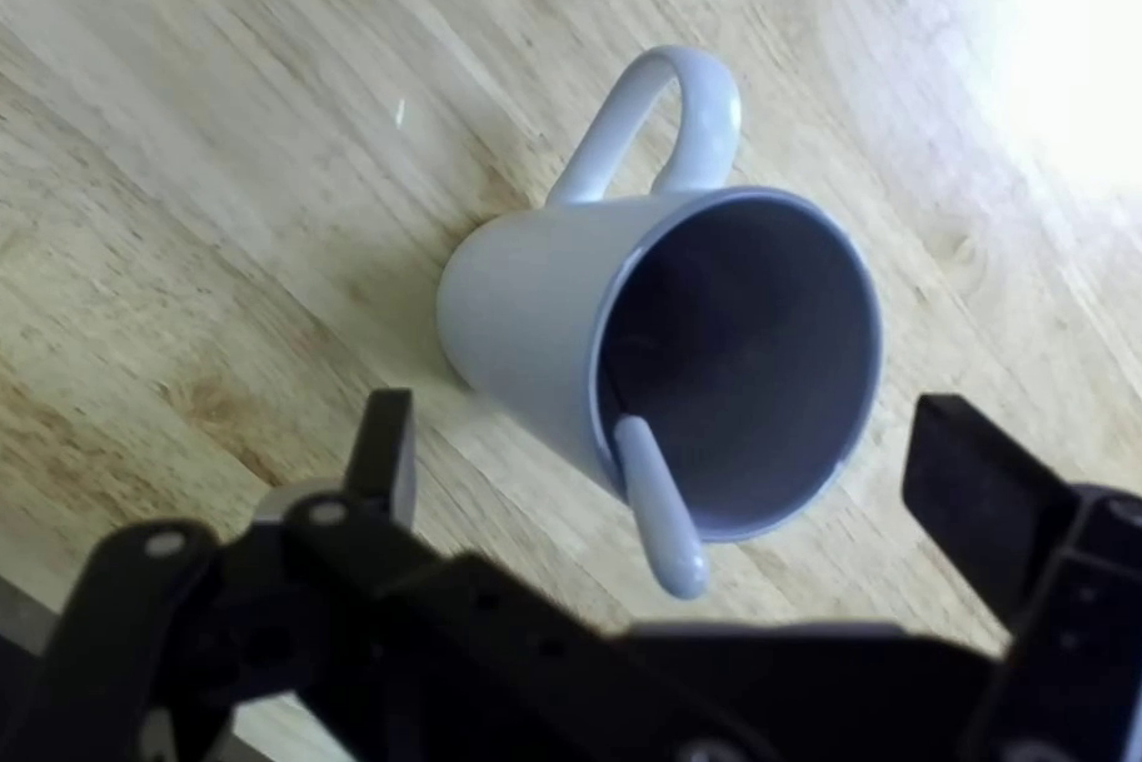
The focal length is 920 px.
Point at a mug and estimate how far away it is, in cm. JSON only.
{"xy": [658, 319], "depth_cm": 30.9}
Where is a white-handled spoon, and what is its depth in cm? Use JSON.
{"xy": [674, 554], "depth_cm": 17.2}
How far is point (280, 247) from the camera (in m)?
0.297
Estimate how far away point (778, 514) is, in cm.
22.6
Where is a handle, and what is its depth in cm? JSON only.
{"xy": [697, 167], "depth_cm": 22.4}
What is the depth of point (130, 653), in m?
0.090
